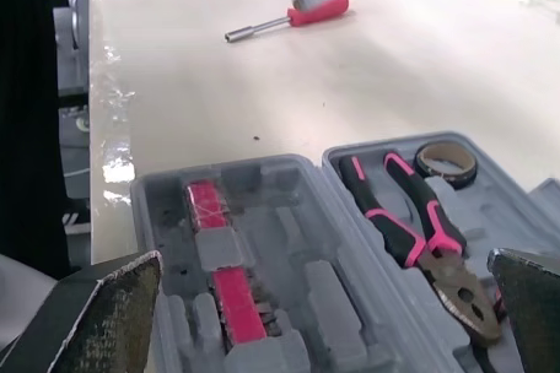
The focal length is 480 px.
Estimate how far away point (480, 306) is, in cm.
24.5
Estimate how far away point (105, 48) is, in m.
0.486
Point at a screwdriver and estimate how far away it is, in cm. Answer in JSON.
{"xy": [335, 6], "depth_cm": 55.1}
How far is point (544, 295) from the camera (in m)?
0.081
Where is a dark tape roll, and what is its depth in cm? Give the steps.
Pixel: (450, 151)
Endpoints: (418, 150), (475, 173)
Span in pixels = sqrt((475 - 418)^2 + (173 - 150)^2) = 61 px
Real span: about 4.2 cm
Distance = focal length * real span / span in pixels = 480 * 4.2 / 61 = 33.0 cm
